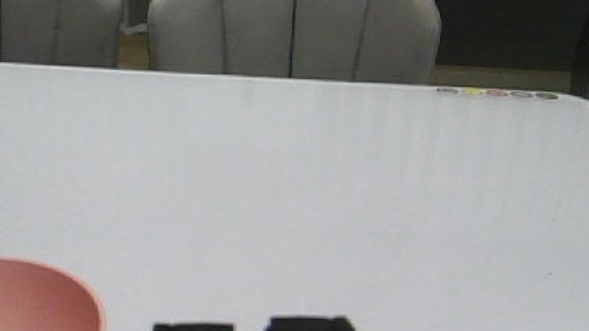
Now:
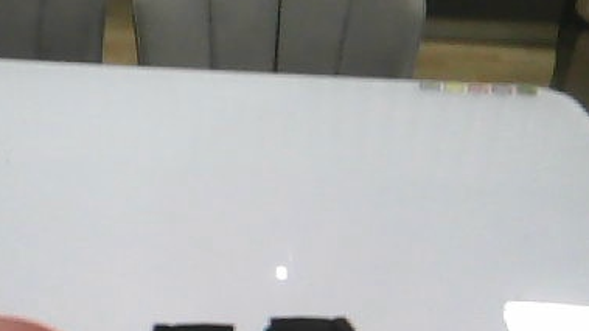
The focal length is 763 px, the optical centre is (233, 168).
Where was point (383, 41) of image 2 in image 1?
[397, 58]
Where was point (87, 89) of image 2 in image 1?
[100, 86]
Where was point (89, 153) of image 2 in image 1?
[101, 139]
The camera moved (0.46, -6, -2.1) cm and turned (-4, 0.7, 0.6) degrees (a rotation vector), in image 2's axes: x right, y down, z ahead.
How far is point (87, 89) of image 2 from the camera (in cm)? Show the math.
In image 1: (100, 86)
Lens distortion: small
Corrected for the turn = (100, 86) rotated by (4, -0.7, -0.6) degrees = (88, 33)
Shift in y = 33 - 89 = -56 px
Pixels from centre = 33 - 168 = -135 px
Depth = (focal length · move down - pixels from centre · move ahead) / shift = (763 · (-6) - (-135) · (-2.1)) / (-56) = (-4578 - 283.5) / (-56) = -4861.5 / (-56) = 86.8 cm
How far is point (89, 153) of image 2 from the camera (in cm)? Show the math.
In image 1: (101, 139)
Lens distortion: small
Corrected for the turn = (101, 139) rotated by (4, -0.7, -0.6) degrees = (90, 87)
Shift in y = 87 - 153 = -66 px
Pixels from centre = 87 - 168 = -81 px
Depth = (focal length · move down - pixels from centre · move ahead) / shift = (763 · (-6) - (-81) · (-2.1)) / (-66) = (-4578 - 170.1) / (-66) = -4748.1 / (-66) = 71.9 cm
